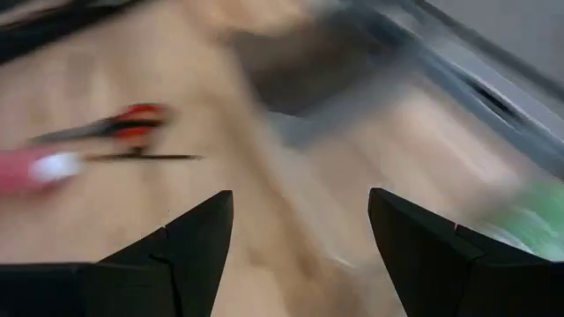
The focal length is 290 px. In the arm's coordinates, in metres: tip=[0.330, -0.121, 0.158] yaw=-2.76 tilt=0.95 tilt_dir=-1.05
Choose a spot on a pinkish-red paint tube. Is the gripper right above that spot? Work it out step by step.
Pinkish-red paint tube: at (36, 168)
Spot straight below the gripper: (328, 282)
Error right in the image ≈ -0.306 m
Error up in the image ≈ 0.115 m
Image right, in the arm's axes = (cos(yaw), sin(yaw)) = (cos(-2.76), sin(-2.76)) = (-0.928, -0.372)
Image up, in the arm's axes = (-sin(yaw), cos(yaw)) = (0.372, -0.928)
Move = error right × image right + error up × image up = -0.306 × (-0.928, -0.372) + 0.115 × (0.372, -0.928) = (0.327, 0.007) m
Goal = tip + move = (0.330, -0.121) + (0.327, 0.007) = (0.657, -0.114) m
Distance to move = √(0.327² + 0.007²) = 0.327 m
Lined up (within 0.02 m)? 0.327 ≥ 0.02, so no
